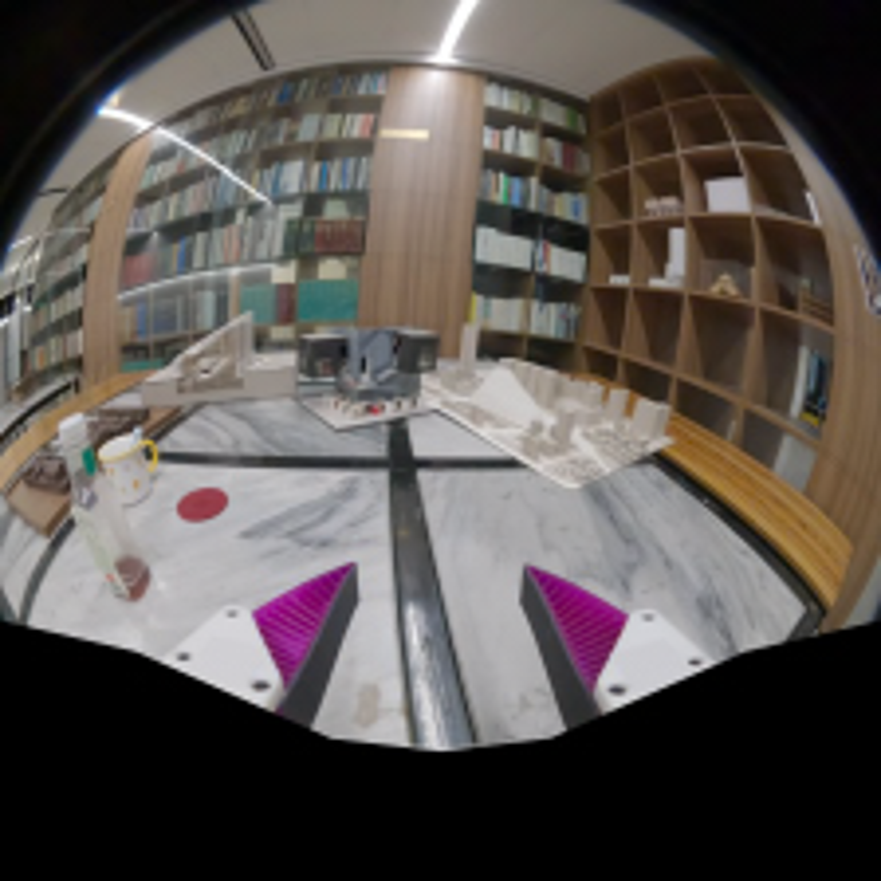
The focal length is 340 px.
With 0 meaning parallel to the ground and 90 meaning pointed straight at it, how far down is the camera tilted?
~23 degrees
